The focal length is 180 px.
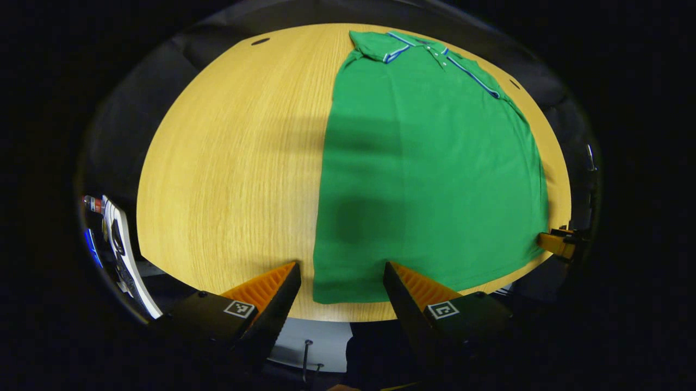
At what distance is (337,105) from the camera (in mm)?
165

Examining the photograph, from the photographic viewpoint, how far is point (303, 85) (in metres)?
0.17

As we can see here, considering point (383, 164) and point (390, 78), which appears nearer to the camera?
point (383, 164)

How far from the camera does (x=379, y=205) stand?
0.477 ft

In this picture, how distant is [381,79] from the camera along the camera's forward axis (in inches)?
7.03

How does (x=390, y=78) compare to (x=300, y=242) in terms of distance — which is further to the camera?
(x=390, y=78)

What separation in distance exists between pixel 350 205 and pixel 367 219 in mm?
19

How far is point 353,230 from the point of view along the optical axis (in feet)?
0.46

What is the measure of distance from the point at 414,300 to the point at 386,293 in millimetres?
60

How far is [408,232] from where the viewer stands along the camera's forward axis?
0.465 feet

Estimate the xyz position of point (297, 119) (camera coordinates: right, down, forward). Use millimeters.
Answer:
(-51, -95, 160)

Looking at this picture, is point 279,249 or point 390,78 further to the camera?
point 390,78

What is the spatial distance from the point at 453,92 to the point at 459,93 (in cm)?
1.4

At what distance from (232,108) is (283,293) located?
0.786 feet

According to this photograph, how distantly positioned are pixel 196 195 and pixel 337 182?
162 mm

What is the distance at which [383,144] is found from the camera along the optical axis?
156 millimetres

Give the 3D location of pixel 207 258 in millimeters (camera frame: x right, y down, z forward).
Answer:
(-151, 73, 133)

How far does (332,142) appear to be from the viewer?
155 mm

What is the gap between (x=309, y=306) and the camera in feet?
0.44

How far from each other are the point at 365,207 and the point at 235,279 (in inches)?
6.14

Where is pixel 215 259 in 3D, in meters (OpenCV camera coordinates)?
(-0.138, 0.073, 0.134)
